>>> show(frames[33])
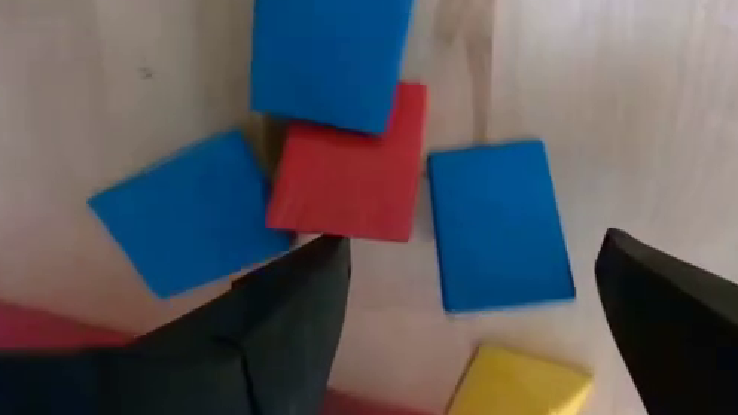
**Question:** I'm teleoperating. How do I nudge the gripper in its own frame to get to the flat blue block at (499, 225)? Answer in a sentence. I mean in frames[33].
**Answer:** Shift 0.2 inches to the right, 0.1 inches up and 0.2 inches forward.

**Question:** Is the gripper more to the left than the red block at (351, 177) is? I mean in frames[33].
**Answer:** no

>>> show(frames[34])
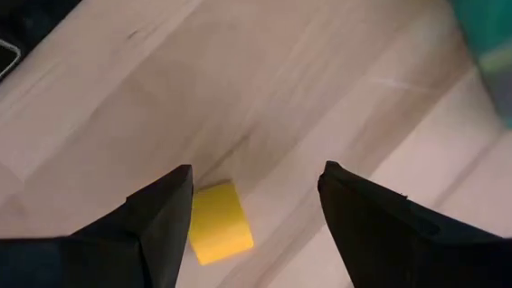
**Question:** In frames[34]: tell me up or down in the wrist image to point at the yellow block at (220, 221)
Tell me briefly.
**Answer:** Down.

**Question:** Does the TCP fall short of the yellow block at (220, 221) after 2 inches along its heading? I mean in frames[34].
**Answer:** no

